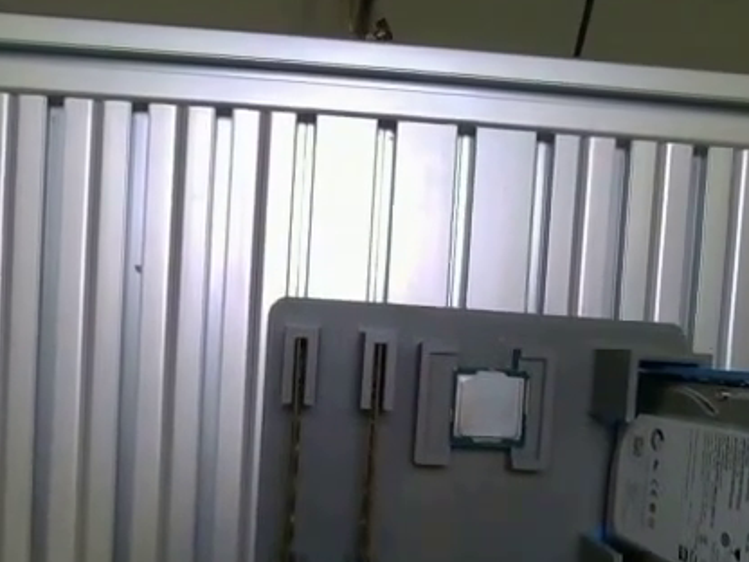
Q: If a tracker's offset is estimated x minus true x (rightward positive), and it put the estimate on the hard drive when the truth was the ram, is the offset positive or negative?
A: Positive
Q: Which side of the hard drive would I tap, right or left as seen in the image, to move it closer to the ram?
A: Right
Q: Using clock directions with 12 straight ahead, is the processor nearer 9 o'clock or 3 o'clock for someone in front of the camera facing it?
A: 9 o'clock
Q: A person stands in front of the camera, facing it. Which of their hands, right or left, is farther from the processor?
A: Right
